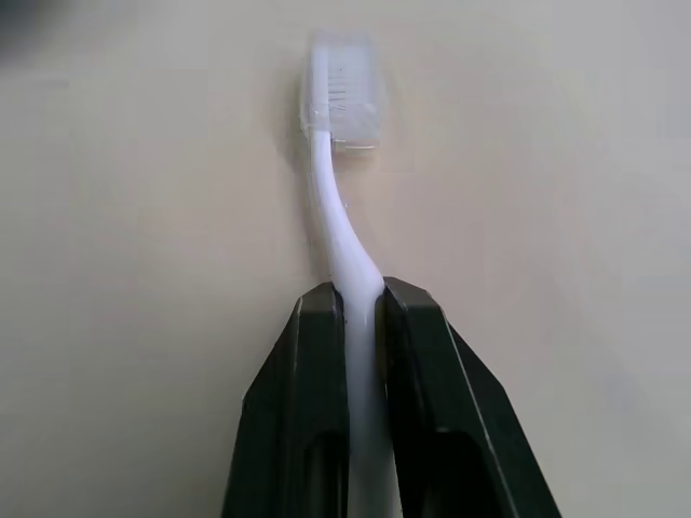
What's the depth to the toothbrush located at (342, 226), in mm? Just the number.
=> 97
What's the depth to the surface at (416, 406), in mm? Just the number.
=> 62
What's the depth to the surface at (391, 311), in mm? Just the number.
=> 78
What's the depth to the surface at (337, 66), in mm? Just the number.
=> 116
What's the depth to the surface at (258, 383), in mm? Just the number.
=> 65
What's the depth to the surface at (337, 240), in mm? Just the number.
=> 95
